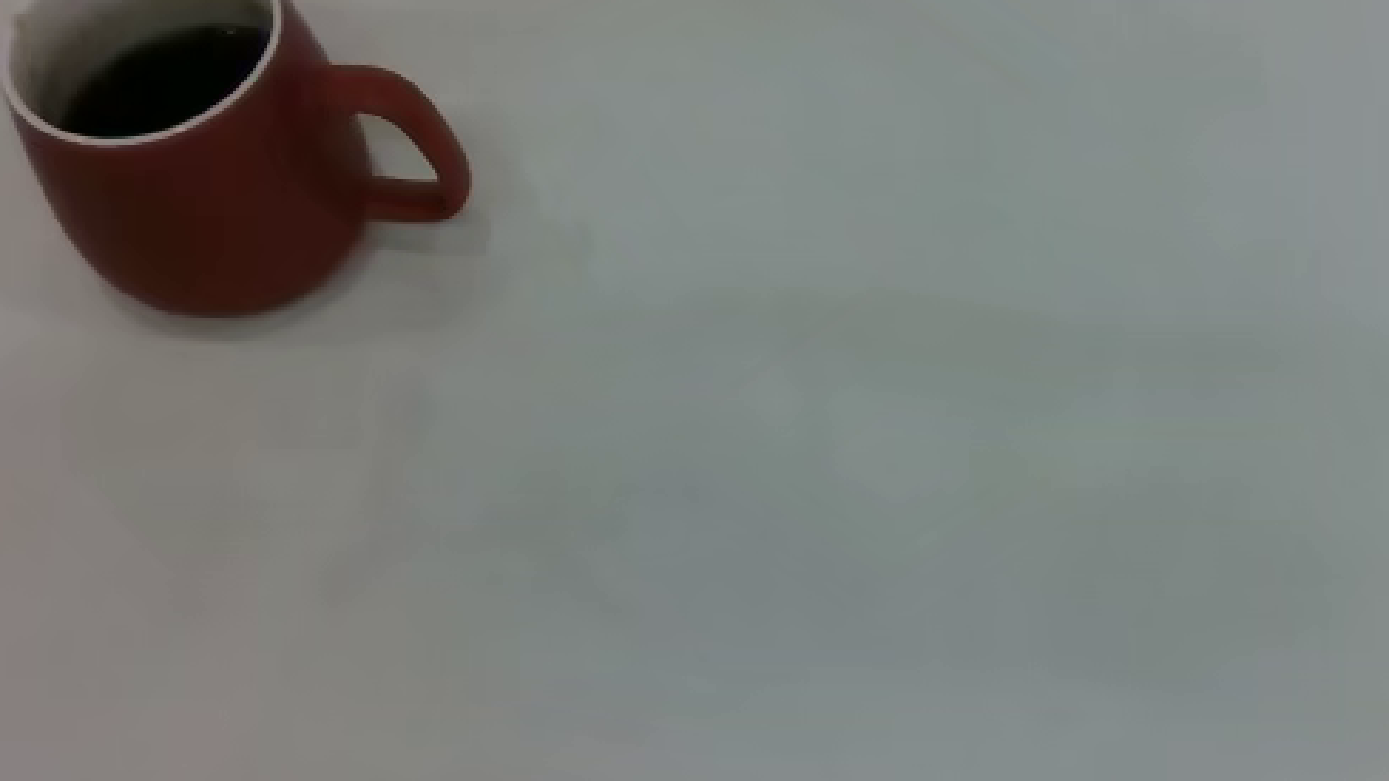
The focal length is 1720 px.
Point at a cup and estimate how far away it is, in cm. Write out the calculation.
Location: (200, 183)
Endpoints: (51, 203), (327, 57)
Span in pixels = √((327 − 51)² + (203 − 57)²) = 312 px
True span ≈ 9.1 cm
Depth = focal length × true span / span in pixels = 1720 × 9.1 / 312 = 50.2 cm
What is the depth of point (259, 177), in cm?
51.4
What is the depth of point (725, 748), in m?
0.495
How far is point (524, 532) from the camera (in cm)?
52.5
